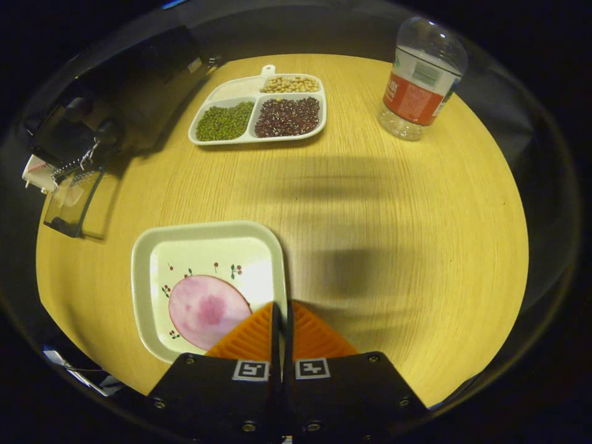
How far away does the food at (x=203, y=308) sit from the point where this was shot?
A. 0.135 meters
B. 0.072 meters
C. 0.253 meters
A
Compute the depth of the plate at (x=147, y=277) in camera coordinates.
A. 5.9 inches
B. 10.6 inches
A
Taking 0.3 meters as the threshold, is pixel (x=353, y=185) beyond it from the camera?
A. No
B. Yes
A
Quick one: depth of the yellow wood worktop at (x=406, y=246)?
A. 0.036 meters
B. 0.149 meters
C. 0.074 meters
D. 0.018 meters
B
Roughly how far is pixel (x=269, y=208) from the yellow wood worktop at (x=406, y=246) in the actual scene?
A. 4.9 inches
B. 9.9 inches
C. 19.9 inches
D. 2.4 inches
A
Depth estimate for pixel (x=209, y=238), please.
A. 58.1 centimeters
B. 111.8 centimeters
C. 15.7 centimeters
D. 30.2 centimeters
C
